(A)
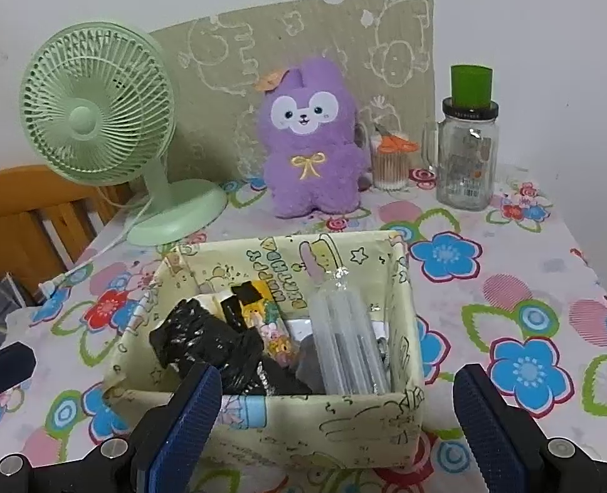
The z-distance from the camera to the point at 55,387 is 33cm.
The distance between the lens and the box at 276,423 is 19cm.
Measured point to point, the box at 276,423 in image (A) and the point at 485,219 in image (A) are 39cm apart.
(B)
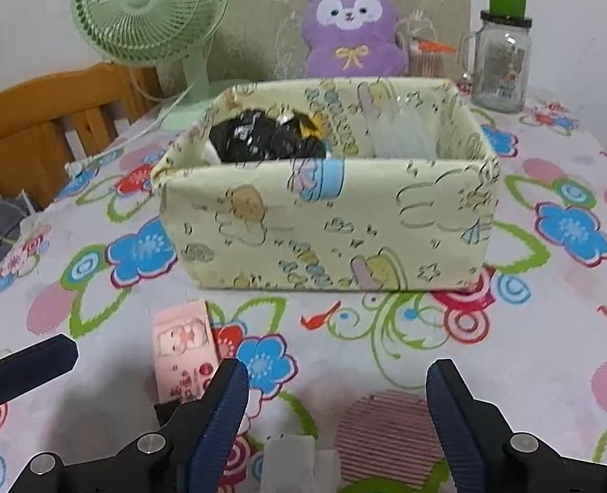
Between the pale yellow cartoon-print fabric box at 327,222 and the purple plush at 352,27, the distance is 38cm.
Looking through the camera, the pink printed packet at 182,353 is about 22cm away.
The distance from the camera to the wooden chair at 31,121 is 72cm.
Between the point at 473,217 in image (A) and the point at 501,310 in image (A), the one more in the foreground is the point at 501,310 in image (A).
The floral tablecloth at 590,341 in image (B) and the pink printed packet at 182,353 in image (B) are 26cm apart.
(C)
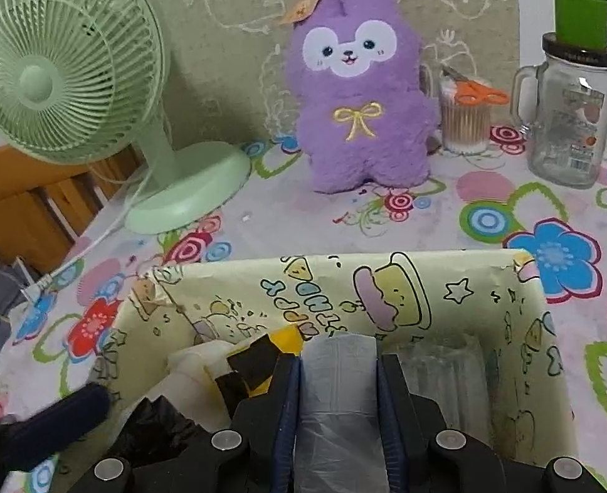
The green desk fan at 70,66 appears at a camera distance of 24cm.
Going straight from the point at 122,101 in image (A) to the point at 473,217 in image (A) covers 45cm.
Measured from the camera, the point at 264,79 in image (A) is 53cm away.
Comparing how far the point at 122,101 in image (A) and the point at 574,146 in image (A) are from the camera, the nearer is the point at 122,101 in image (A).
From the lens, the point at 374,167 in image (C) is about 35cm away.
